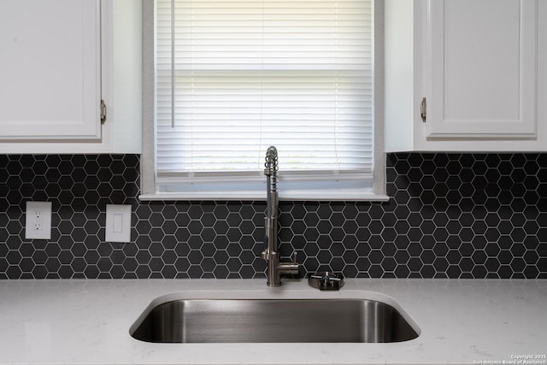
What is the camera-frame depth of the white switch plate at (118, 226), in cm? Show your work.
Edge pixels: (118, 204), (118, 242)
True size parallel to the image plane: about 14.0 cm
Size in pixels = 242 - 204 = 38 px
Focal length: about 470 px
Depth = focal length * true size / size in pixels = 470 * 14.0 / 38 = 173.2 cm
